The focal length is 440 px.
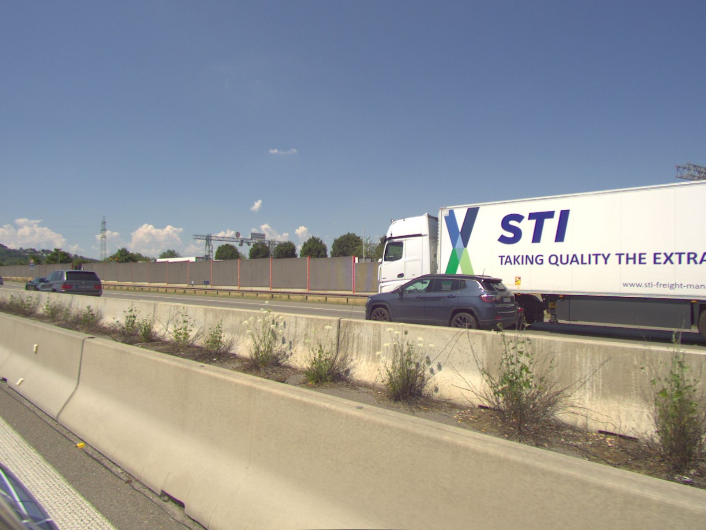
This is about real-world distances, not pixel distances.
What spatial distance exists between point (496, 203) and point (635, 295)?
471 centimetres

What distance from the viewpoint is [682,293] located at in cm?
1118

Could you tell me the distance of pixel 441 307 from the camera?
1121cm

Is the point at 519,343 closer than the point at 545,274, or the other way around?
the point at 519,343

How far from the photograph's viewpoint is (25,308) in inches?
654

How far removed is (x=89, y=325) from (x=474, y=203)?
481 inches

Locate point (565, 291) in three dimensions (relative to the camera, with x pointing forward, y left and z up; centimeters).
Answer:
(1273, -616, -74)

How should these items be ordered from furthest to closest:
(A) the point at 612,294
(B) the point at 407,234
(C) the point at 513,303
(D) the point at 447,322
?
(B) the point at 407,234
(A) the point at 612,294
(D) the point at 447,322
(C) the point at 513,303

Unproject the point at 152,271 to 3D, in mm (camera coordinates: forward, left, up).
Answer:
(66394, 30197, -968)

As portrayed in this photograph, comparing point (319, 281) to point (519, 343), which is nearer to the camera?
point (519, 343)

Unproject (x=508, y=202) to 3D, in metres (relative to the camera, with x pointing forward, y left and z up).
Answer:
(14.01, -4.95, 1.93)

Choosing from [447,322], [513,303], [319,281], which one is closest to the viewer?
[513,303]

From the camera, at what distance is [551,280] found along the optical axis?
13.0 m

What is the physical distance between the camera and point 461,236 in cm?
1497

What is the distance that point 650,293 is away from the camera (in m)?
11.3

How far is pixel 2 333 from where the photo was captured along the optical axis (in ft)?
22.5

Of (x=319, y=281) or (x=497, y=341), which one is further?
(x=319, y=281)

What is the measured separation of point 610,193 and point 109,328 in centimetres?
1399

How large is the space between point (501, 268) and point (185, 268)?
5350 centimetres

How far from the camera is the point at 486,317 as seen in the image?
34.6 ft

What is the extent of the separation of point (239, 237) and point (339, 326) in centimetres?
4960

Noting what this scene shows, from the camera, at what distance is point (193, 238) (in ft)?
189

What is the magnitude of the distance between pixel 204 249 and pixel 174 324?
5160 cm
